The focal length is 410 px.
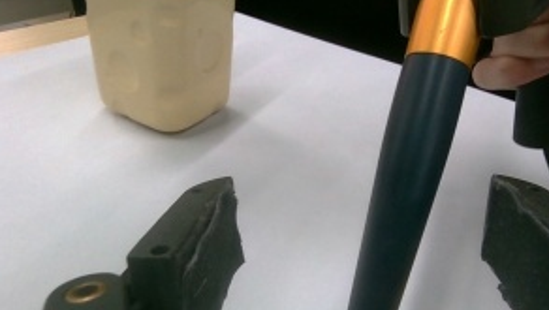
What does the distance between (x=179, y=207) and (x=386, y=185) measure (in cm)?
5.1

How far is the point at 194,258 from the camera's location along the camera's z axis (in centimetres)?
7.3

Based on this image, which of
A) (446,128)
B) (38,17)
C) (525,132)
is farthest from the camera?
(38,17)

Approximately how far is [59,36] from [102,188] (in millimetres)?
312

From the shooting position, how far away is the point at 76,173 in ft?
0.91

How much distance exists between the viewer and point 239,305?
0.677ft

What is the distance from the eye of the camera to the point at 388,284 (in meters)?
0.09

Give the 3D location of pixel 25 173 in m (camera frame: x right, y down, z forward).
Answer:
(-0.154, 0.012, 0.273)

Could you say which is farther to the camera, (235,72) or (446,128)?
(235,72)

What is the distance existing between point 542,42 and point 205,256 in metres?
0.17

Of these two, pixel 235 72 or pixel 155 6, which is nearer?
pixel 155 6

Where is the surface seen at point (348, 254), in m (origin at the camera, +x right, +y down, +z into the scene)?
(0.046, 0.061, 0.242)

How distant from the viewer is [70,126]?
32.1cm

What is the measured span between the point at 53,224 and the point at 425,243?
0.22 meters

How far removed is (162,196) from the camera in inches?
10.57

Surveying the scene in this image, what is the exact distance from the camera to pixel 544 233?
71 millimetres

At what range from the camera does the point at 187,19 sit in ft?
0.91

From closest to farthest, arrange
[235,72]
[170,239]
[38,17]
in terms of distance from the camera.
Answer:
[170,239] → [235,72] → [38,17]

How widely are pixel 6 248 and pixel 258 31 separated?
412mm

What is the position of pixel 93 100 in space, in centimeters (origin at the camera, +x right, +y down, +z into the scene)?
(-14.7, -4.4, 35.7)

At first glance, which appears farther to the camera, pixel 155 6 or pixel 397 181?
pixel 155 6

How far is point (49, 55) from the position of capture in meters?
0.42

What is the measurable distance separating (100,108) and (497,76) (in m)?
0.29
